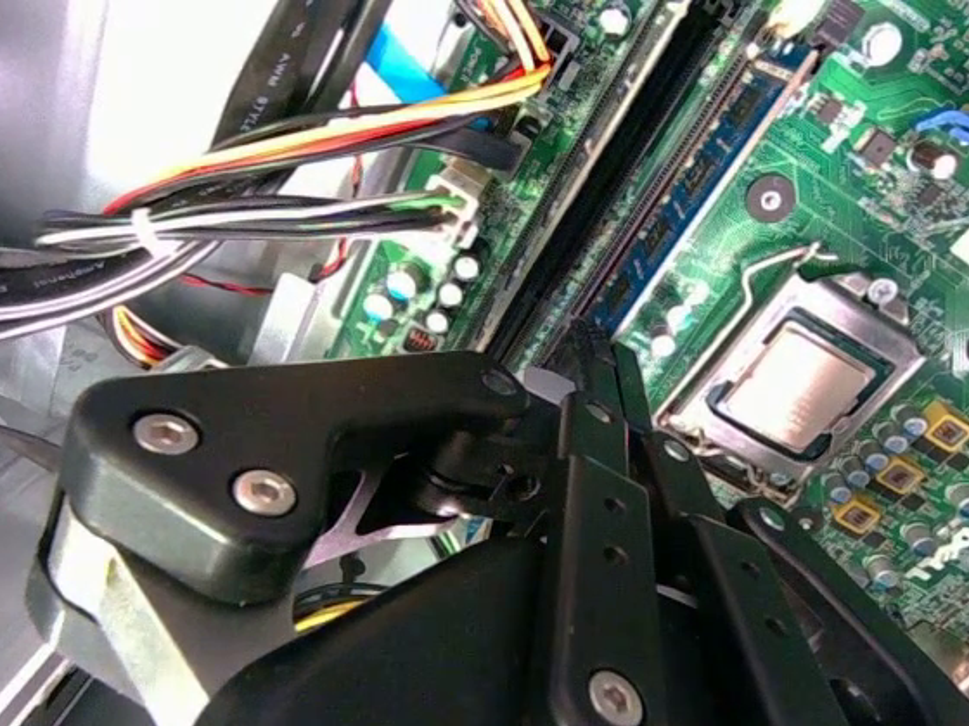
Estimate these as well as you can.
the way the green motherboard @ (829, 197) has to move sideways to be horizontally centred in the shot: left.
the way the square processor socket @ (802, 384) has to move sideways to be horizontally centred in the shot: left.
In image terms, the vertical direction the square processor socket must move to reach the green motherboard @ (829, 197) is up.
